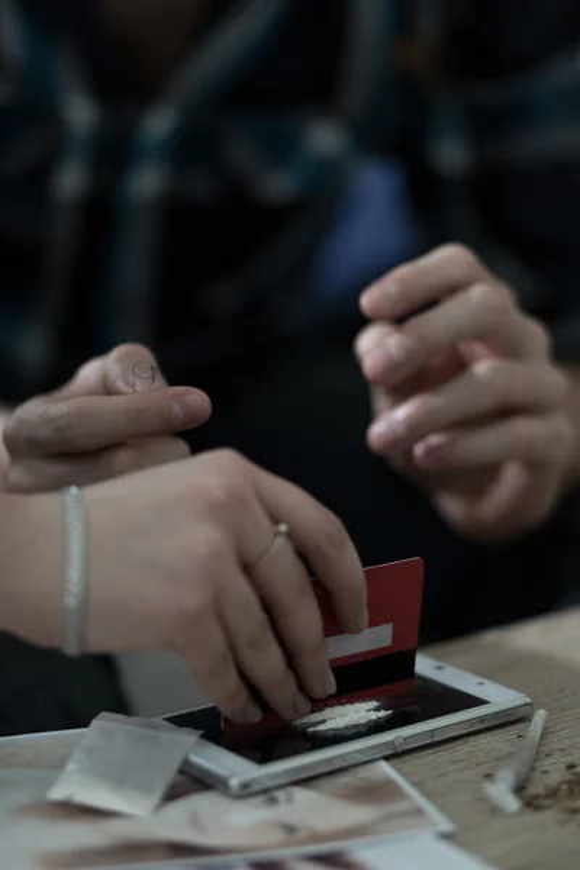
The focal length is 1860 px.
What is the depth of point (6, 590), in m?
0.66
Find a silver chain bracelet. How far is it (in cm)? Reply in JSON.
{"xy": [74, 572], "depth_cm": 65.1}
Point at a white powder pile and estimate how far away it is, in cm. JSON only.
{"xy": [342, 717], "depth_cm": 70.9}
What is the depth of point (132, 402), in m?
0.70
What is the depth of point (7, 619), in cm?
66.1
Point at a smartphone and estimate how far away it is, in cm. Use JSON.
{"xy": [355, 741], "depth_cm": 68.3}
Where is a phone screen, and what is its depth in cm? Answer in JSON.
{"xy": [332, 724], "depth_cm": 70.5}
